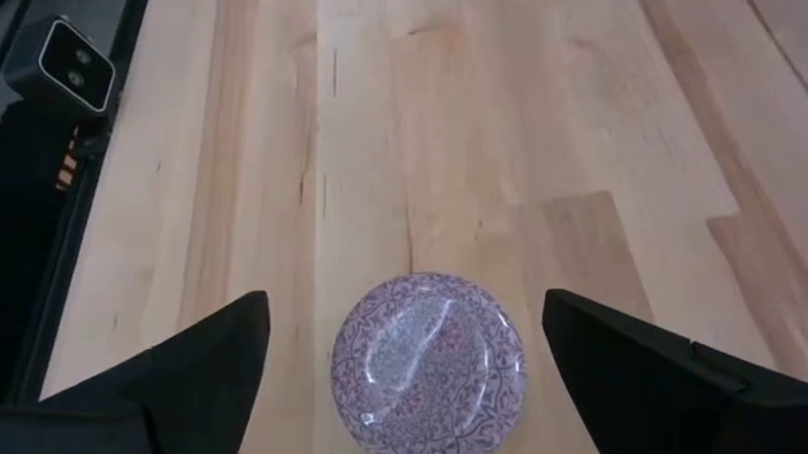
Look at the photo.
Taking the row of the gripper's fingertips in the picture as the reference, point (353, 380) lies below it.
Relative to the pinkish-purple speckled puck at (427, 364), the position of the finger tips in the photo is higher.
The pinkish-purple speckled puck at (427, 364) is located 0.036 m from the end effector's fingertips.
